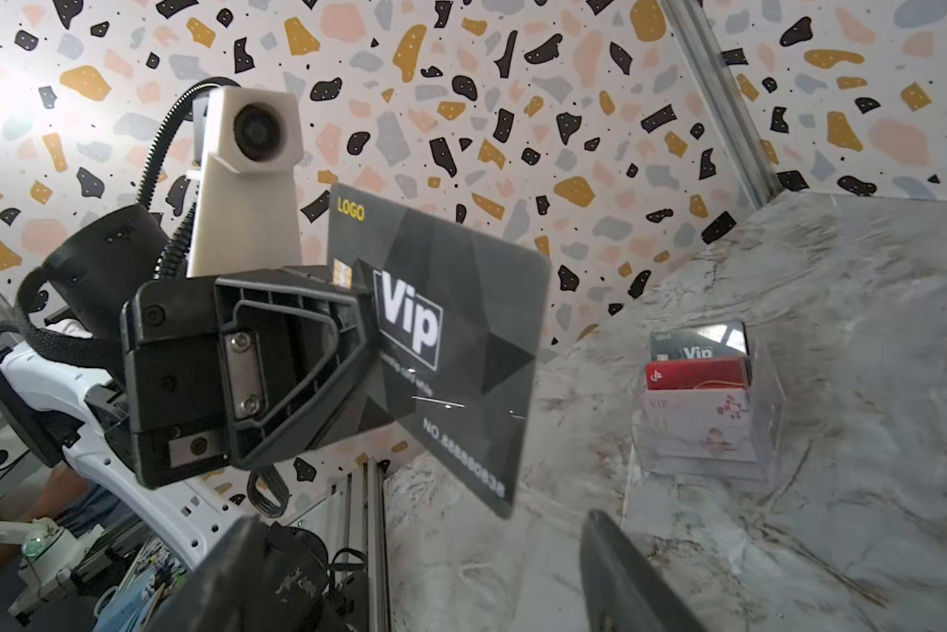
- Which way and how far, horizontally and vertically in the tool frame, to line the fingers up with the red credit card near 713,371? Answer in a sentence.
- Shift 26.0 cm to the right and 19.4 cm down.
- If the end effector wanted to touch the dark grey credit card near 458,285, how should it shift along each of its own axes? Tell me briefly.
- 0.9 cm to the right, 3.3 cm up and 3.1 cm forward.
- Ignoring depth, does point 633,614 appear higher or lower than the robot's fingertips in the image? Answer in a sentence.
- Point 633,614 is lower in the image.
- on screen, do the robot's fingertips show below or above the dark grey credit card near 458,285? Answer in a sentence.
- In the camera image, the robot's fingertips are below the dark grey credit card near 458,285.
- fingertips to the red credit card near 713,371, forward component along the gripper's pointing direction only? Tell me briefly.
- Still 27.9 cm.
